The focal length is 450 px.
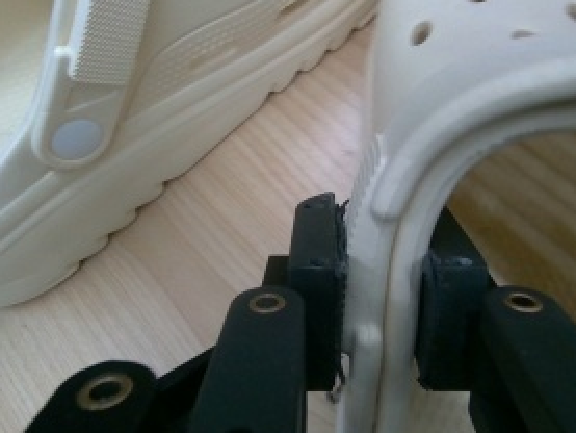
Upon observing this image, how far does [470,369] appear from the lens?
0.07 meters

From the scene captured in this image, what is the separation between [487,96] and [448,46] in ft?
0.07

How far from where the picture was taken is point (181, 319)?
0.18m

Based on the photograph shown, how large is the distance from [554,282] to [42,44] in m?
0.21

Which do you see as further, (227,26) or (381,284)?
(227,26)

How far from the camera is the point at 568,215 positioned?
0.501 feet

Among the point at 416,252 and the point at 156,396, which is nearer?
the point at 156,396

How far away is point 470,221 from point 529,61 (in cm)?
10.5

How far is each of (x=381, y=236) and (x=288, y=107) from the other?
12.7 cm

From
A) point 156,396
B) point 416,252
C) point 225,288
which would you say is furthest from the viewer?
point 225,288

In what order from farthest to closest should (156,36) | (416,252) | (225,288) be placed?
(225,288) > (156,36) > (416,252)

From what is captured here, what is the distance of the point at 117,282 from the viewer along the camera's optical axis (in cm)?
19.3

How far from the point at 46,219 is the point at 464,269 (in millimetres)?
149

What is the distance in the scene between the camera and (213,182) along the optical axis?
195 millimetres

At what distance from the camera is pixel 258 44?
0.17 meters

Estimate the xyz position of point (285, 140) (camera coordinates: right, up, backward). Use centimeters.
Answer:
(0.0, 3.2, -19.2)

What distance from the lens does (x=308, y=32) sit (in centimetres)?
18.2

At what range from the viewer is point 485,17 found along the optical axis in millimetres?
83

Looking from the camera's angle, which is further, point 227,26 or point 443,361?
point 227,26

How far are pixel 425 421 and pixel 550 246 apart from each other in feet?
0.24

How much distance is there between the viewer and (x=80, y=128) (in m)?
0.15

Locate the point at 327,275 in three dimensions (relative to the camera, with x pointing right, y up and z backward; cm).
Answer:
(0.7, -1.0, -7.6)

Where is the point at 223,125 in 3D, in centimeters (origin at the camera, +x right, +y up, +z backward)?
(-2.6, 3.8, -19.2)
